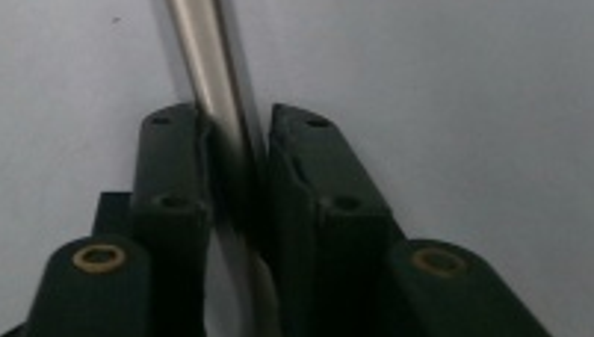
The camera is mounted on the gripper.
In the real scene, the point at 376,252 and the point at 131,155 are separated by 2 inches, point to point.
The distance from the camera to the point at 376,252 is 3 inches.
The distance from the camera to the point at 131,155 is 4 inches.
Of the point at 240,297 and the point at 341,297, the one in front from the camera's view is the point at 341,297.
